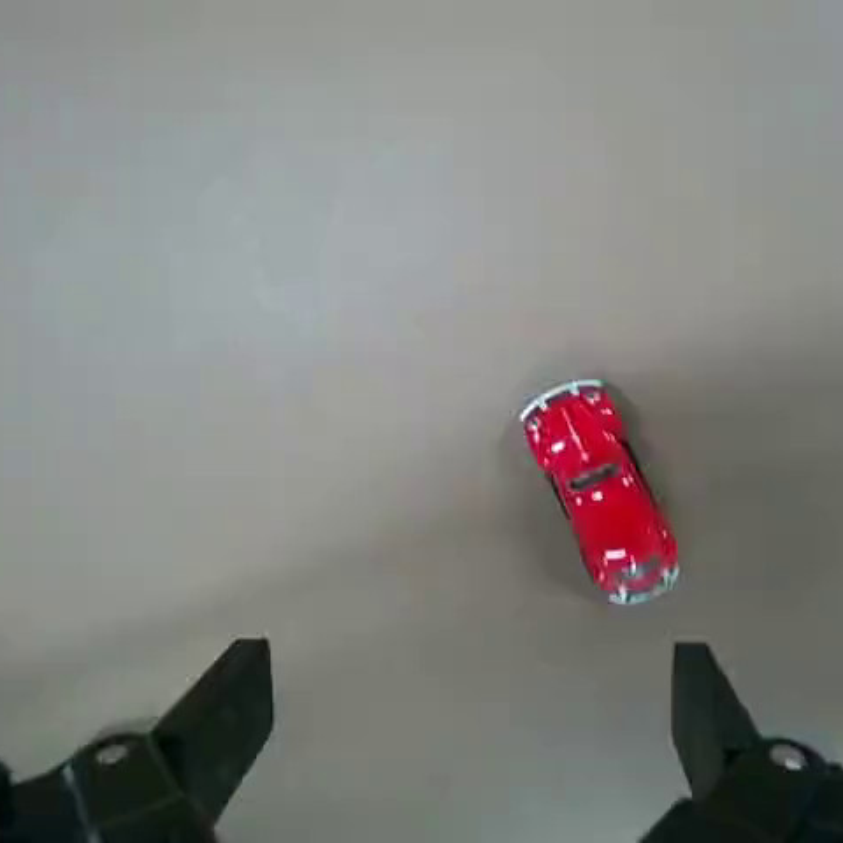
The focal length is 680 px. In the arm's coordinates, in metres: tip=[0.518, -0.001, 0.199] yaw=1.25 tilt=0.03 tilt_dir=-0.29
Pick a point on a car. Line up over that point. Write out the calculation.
Car: at (601, 490)
Going straight down, the gripper lands at: (502, 466)
Offset right in the picture ~ 0.047 m
Offset up in the picture ~ -0.004 m
Picture right, in the arm's axes = (cos(yaw), sin(yaw)) = (cos(1.25), sin(1.25)) = (0.315, 0.949)
Picture up, in the arm's axes = (-sin(yaw), cos(yaw)) = (-0.949, 0.315)
Move = offset right * picture right + offset up * picture up = 0.047 * (0.315, 0.949) + (-0.004) * (-0.949, 0.315) = (0.019, 0.043) m
Goal = tip + move = (0.518, -0.001) + (0.019, 0.043) = (0.537, 0.042) m
Distance to move = sqrt(0.019**2 + 0.043**2) = 0.047 m
Lined up already (within 0.02 m)? 0.047 >= 0.02, so no
